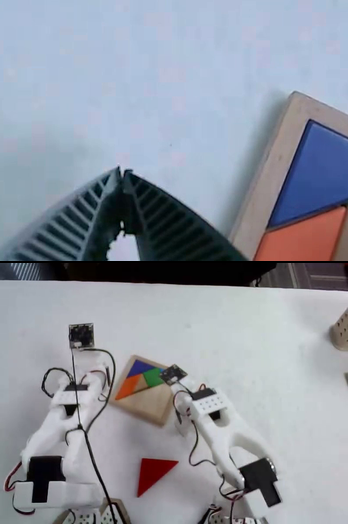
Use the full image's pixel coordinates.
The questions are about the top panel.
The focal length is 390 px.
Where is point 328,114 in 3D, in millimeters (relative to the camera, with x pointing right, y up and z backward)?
(62, 7, -166)

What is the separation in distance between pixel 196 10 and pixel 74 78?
0.065 m

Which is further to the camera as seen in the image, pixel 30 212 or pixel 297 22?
pixel 297 22

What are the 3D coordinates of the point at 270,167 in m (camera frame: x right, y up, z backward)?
(0.037, -0.014, -0.159)

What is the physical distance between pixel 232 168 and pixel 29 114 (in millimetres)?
88

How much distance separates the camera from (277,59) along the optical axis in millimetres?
181

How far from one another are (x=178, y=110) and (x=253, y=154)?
3.6cm

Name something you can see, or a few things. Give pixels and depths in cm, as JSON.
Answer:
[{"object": "tray", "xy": [262, 180], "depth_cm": 15.7}]

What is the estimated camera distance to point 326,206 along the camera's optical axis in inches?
6.17

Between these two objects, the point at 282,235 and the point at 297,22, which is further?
the point at 297,22

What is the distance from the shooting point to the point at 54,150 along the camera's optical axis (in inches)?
6.30

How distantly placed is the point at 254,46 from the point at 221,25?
0.018 metres

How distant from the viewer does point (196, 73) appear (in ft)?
0.574

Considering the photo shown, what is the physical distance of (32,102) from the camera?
0.536 ft

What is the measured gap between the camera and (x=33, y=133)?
0.160 m

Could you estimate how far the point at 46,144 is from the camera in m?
0.160

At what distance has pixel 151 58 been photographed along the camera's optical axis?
0.571ft
